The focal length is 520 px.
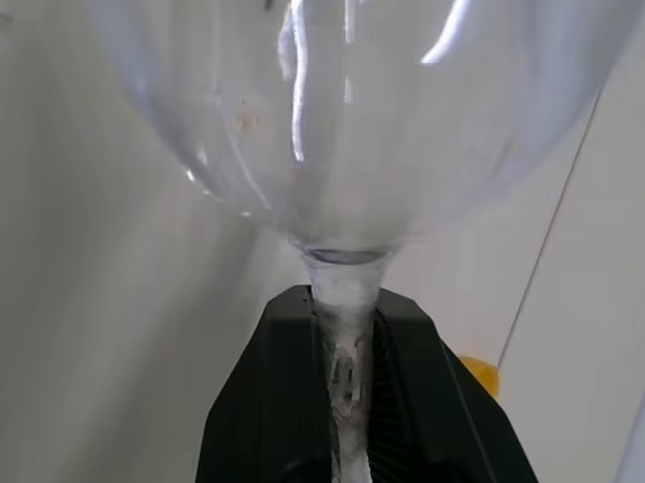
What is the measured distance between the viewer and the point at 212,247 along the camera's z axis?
0.345 feet

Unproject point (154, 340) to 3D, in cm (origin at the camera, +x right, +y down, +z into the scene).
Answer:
(-3.3, 1.9, 9.9)

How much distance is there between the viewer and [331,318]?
8.0cm

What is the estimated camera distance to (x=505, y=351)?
231 mm

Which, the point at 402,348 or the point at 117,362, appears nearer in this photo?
the point at 402,348

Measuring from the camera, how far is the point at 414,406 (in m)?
0.065

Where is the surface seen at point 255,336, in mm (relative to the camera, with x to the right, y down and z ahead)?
(-10, 14, 74)

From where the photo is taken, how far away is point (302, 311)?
7.9 centimetres

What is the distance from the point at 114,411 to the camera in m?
0.094

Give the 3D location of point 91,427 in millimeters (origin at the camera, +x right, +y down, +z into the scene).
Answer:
(-42, 34, 91)

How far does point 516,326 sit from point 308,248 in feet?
0.597

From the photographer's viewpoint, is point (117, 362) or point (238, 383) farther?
point (117, 362)

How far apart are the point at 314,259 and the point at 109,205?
0.124 ft

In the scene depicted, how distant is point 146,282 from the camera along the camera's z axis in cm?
9.6

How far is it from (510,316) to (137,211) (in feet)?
0.599

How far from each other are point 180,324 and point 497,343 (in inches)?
6.31

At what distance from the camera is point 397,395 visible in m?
0.067

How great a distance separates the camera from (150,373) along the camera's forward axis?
9.9 centimetres
